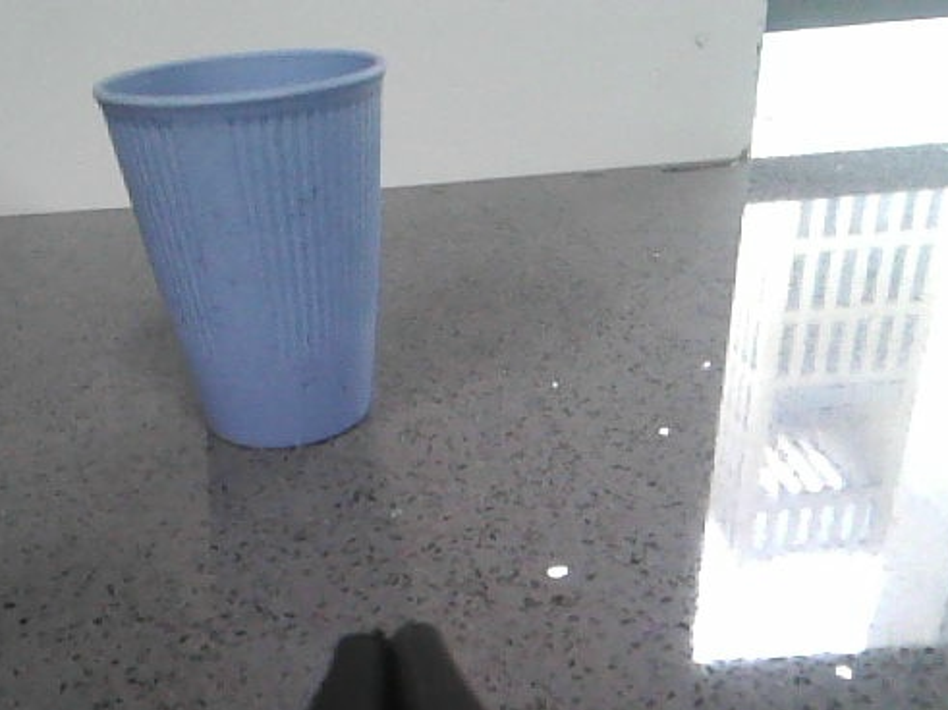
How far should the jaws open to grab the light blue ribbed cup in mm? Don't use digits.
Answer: Sixty-eight millimetres.
